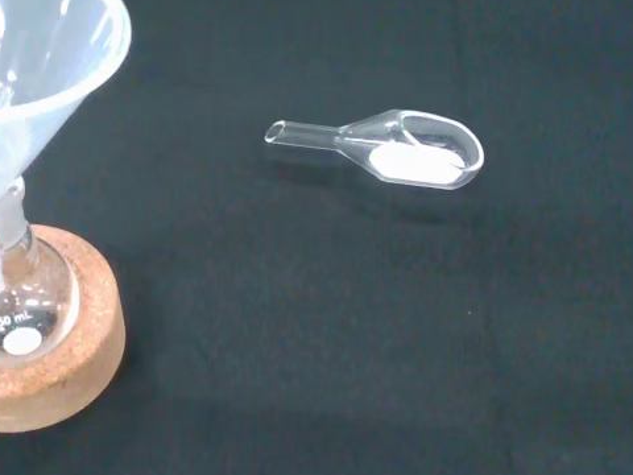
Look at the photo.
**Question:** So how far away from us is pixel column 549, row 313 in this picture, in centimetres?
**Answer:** around 36.4 centimetres

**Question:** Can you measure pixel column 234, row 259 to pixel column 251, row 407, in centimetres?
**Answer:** around 7.5 centimetres

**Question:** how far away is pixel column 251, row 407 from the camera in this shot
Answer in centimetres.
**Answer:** around 33.1 centimetres

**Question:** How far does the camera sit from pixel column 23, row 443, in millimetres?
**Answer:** around 313 millimetres

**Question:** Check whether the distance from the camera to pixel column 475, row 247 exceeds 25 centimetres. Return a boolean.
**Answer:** true

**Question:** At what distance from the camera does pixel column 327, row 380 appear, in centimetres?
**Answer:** around 34.0 centimetres

